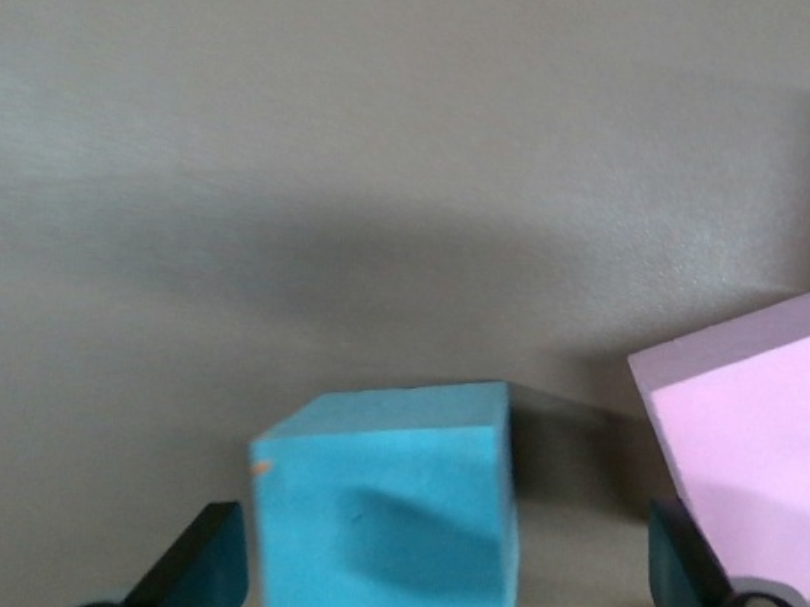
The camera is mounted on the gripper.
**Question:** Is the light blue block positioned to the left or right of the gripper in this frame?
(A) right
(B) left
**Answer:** (B)

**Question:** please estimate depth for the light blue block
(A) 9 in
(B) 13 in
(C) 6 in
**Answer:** (C)

